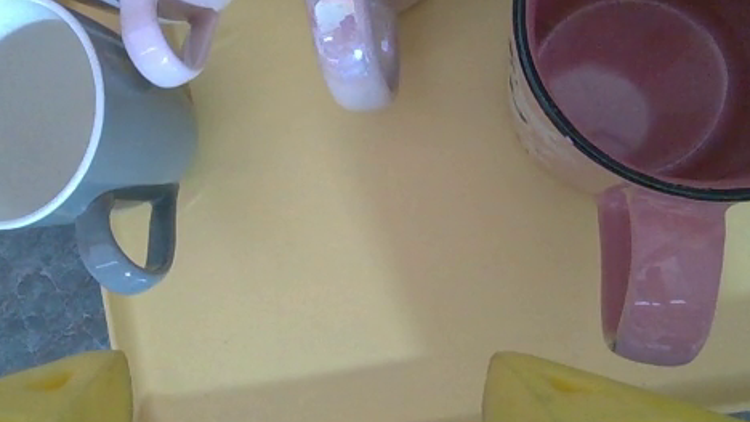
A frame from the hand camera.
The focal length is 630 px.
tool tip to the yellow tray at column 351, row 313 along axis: 14.5 cm
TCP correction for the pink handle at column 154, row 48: Left 5.2 cm, then up 0.9 cm
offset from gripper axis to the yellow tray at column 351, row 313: Right 1.9 cm, then down 11.2 cm
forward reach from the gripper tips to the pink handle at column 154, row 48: 13.6 cm
